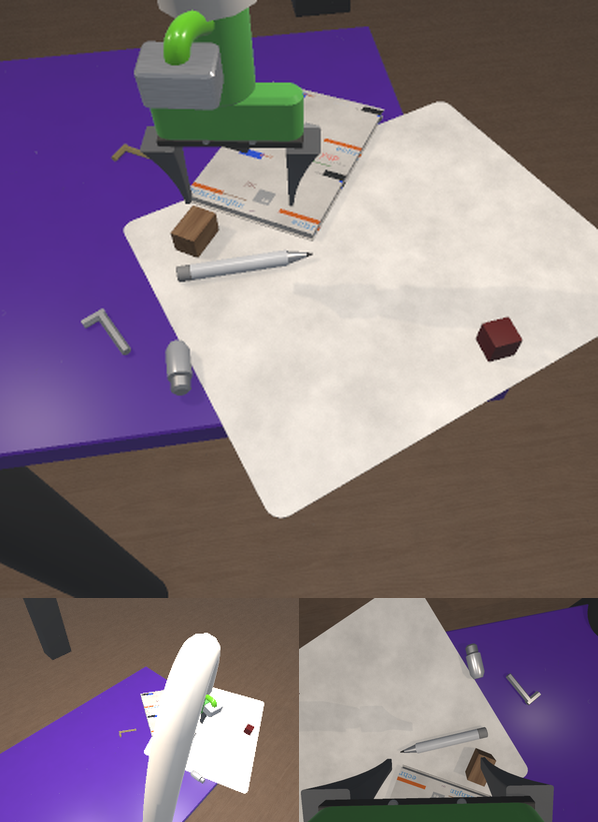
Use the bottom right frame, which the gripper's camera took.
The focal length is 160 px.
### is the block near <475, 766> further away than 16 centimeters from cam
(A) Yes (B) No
(A) Yes

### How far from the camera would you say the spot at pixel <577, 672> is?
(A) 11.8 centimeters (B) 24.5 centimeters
(B) 24.5 centimeters

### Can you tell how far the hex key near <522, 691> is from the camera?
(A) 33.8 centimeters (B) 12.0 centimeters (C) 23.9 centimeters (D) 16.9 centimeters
(C) 23.9 centimeters

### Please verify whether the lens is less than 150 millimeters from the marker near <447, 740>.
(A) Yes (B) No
(B) No

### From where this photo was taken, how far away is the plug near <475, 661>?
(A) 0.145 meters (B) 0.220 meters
(B) 0.220 meters

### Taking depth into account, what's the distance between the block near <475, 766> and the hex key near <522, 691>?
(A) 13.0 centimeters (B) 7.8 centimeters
(A) 13.0 centimeters

